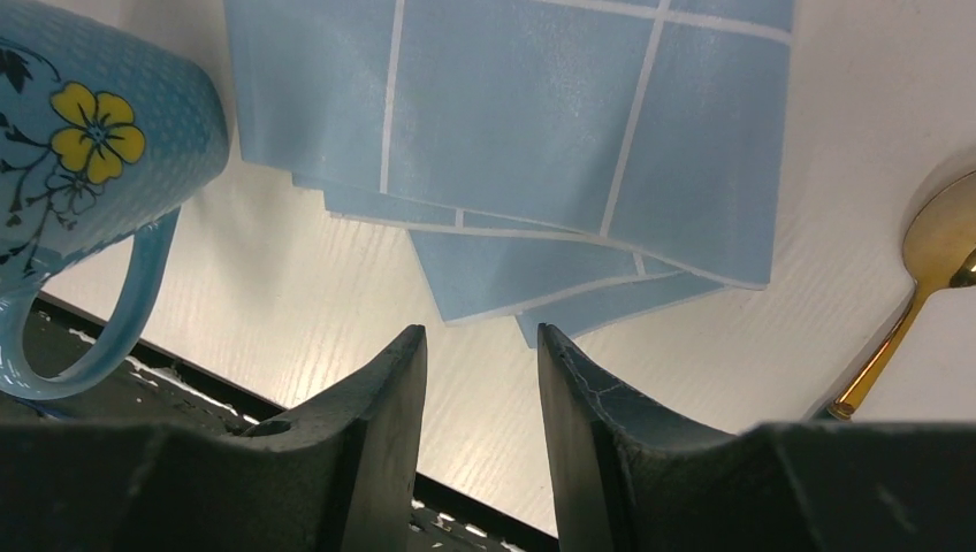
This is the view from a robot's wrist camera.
**Question:** A mislabeled point sits on the spoon at (945, 236) although it was supposed to mark the blue mug at (92, 128). Is the mistake an offset to the left or right?
**Answer:** right

**Question:** Would a hand coming straight in from the right edge of the frame pass the blue mug at (92, 128)'s horizontal position before reaching the spoon at (945, 236)'s?
**Answer:** no

